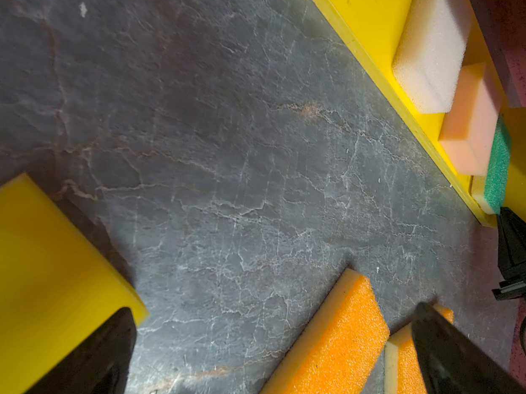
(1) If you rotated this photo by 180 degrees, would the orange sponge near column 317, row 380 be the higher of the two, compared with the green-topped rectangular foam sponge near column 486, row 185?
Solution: Yes.
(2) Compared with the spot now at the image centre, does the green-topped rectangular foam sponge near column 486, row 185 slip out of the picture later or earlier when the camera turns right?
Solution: Later.
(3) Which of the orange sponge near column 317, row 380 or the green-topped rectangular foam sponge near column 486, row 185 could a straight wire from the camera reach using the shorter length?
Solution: The orange sponge.
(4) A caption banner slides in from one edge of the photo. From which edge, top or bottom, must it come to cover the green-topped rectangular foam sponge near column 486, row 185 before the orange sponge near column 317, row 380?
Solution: Top.
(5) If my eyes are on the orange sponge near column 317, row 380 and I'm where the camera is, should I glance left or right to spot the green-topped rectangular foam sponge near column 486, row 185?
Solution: Right.
